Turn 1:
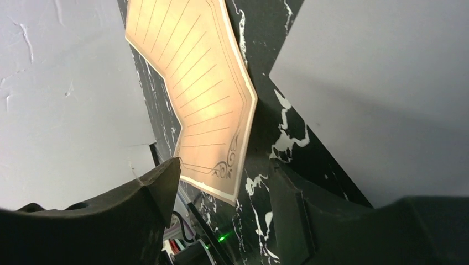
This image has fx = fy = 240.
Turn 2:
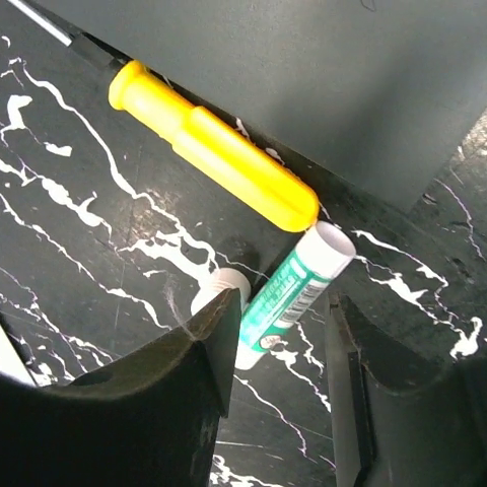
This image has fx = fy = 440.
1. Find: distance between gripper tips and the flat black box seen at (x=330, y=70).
The flat black box seen at (x=330, y=70) sits 0.074 m from the gripper's fingertips.
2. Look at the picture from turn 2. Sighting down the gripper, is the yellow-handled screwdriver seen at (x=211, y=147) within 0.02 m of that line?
No
